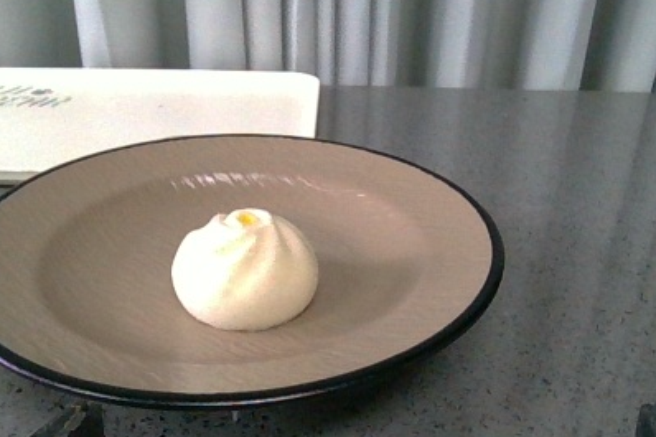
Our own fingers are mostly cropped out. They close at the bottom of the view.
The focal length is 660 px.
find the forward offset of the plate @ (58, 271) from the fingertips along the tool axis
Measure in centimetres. About 17 centimetres.
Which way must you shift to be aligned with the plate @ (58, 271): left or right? Left.
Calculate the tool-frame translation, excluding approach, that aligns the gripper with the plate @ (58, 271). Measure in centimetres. Left 11 centimetres, down 7 centimetres.
